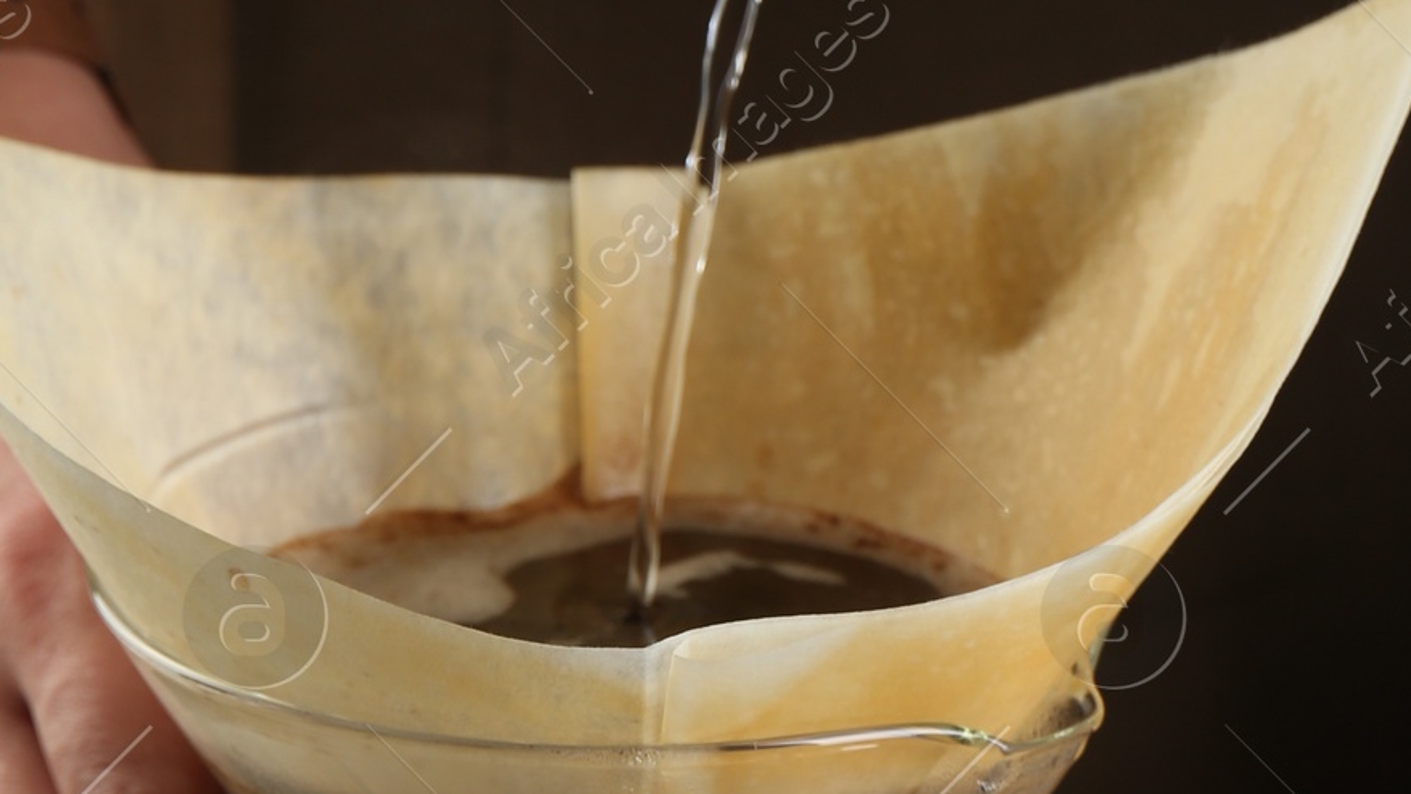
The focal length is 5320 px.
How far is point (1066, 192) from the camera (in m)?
0.74
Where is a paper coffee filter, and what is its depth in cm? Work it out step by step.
Pixel: (542, 335)
Edge pixels: (10, 426), (1305, 335)
Apparent size = √((1305 − 10)² + (426 − 335)²) = 1298 px
Physical size ≈ 17.7 cm
Distance = focal length × physical size / apparent size = 5320 × 17.7 / 1298 = 72.5 cm
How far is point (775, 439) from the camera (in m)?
0.74
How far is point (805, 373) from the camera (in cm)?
73.7
